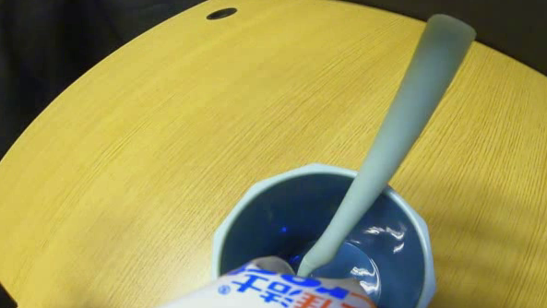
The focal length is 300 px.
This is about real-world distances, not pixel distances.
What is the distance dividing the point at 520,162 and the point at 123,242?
34.9 centimetres

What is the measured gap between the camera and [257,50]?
354mm

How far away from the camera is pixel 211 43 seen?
39.3cm

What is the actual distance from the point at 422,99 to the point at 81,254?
0.927 feet

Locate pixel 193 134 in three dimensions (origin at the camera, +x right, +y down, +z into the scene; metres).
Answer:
(-0.075, -0.024, 0.272)

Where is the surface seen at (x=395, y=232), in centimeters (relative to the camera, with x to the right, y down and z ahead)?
(4.7, 3.3, 10.2)

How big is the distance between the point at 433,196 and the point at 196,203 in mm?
178

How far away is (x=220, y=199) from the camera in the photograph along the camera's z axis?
0.220m

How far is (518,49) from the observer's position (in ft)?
0.987

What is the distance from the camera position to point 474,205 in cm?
17.8

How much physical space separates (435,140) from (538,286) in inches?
6.20

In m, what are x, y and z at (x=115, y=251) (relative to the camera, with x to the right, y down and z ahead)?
(-0.136, 0.080, 0.210)

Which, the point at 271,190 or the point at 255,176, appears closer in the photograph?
the point at 271,190

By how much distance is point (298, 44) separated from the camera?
349 mm

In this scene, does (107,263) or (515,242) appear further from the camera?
(107,263)

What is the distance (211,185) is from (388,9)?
42.1 centimetres

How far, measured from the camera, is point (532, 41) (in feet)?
0.901

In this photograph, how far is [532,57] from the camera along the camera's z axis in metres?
0.291

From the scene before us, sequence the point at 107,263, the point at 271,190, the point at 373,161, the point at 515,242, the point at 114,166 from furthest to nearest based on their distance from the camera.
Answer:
the point at 114,166 → the point at 107,263 → the point at 515,242 → the point at 271,190 → the point at 373,161

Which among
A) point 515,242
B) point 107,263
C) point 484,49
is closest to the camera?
point 515,242

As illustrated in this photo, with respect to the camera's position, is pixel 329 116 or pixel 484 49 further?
pixel 484 49

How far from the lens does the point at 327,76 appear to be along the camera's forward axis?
29.6cm

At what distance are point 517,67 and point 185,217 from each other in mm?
440
